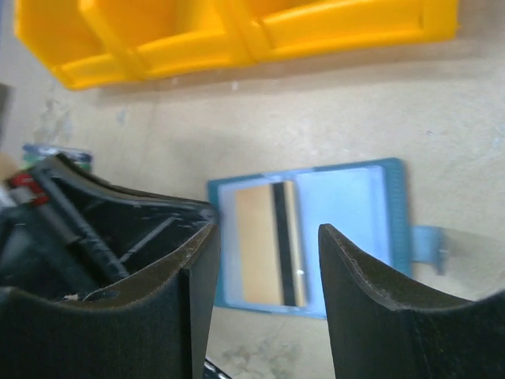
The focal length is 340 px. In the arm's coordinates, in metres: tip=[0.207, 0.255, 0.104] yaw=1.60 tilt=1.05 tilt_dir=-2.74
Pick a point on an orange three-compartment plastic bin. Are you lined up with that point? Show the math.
Orange three-compartment plastic bin: at (74, 37)
Where the gripper would land if lowered straight down: (346, 223)
Gap right in the picture ≈ -0.269 m
Gap up in the picture ≈ 0.185 m
Picture right, in the arm's axes = (cos(yaw), sin(yaw)) = (cos(1.60), sin(1.60)) = (-0.029, 1.000)
Picture up, in the arm's axes = (-sin(yaw), cos(yaw)) = (-1.000, -0.029)
Move = gap right × picture right + gap up × picture up = -0.269 × (-0.029, 1.000) + 0.185 × (-1.000, -0.029) = (-0.177, -0.274) m
New position = tip + move = (0.207, 0.255) + (-0.177, -0.274) = (0.030, -0.019) m
Distance to move = √((-0.177)² + (-0.274)²) = 0.326 m
Lined up (within 0.02 m)? 0.326 ≥ 0.02, so no
